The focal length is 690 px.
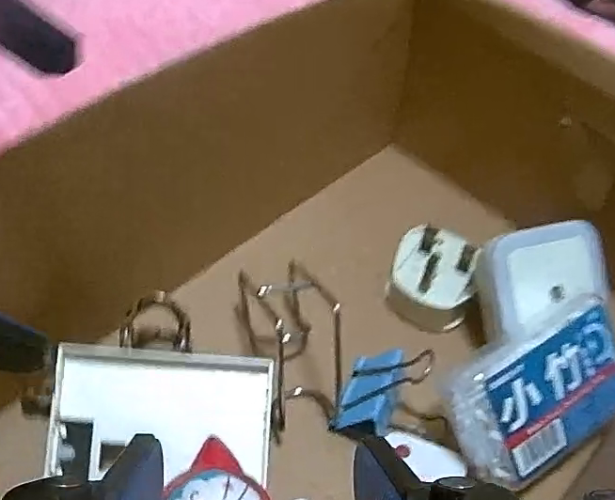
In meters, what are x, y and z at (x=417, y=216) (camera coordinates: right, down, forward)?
(0.063, -0.019, 0.396)

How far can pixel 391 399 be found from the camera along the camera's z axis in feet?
0.977

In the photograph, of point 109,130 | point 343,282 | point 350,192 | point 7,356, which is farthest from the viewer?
point 350,192

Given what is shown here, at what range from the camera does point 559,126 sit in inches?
13.35

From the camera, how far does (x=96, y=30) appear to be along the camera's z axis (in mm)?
505

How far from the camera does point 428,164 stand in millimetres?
421

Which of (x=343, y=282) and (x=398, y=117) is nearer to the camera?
(x=343, y=282)

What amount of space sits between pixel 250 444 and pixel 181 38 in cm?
34.6

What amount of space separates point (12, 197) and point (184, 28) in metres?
0.323

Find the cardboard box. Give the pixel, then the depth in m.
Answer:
[167,161], 0.288 m

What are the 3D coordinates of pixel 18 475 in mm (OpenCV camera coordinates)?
(-120, 94, 266)

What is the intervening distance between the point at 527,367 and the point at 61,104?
0.334 metres

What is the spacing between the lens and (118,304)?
31.4 centimetres

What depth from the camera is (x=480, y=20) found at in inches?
13.44

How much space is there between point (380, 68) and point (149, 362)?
0.677ft

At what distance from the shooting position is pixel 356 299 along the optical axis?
350 mm

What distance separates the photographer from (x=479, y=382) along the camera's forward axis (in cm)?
26.1

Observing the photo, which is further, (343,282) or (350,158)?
(350,158)
